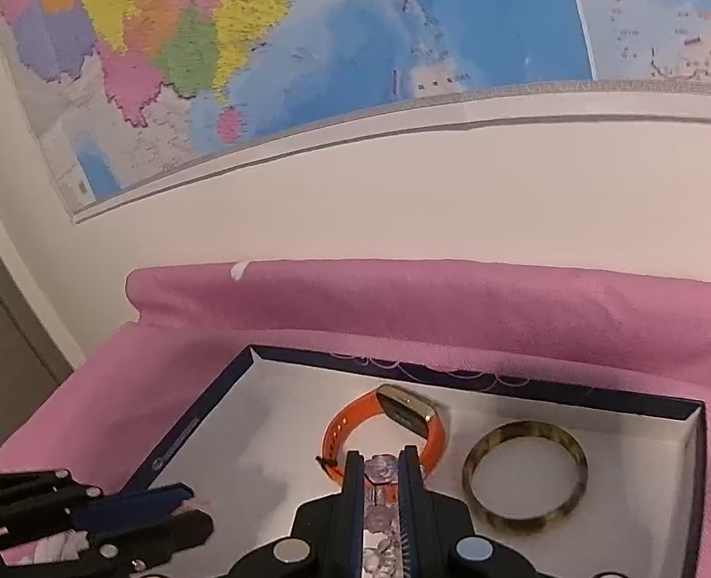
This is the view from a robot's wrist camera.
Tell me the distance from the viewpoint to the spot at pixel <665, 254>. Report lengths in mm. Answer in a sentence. Seen from the camera, the spot at pixel <665, 254> lies at a depth of 216mm.
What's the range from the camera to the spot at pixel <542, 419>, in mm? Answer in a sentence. In this image, the depth of the spot at pixel <542, 419> is roughly 209mm.
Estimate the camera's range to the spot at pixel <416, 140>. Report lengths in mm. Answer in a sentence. The distance from the camera to the spot at pixel <416, 140> is 275mm.
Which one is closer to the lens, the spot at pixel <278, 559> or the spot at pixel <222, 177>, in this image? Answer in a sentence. The nearer to the camera, of the spot at pixel <278, 559> and the spot at pixel <222, 177>, is the spot at pixel <278, 559>.
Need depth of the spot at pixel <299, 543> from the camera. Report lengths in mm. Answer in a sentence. The spot at pixel <299, 543> is at a depth of 72mm.
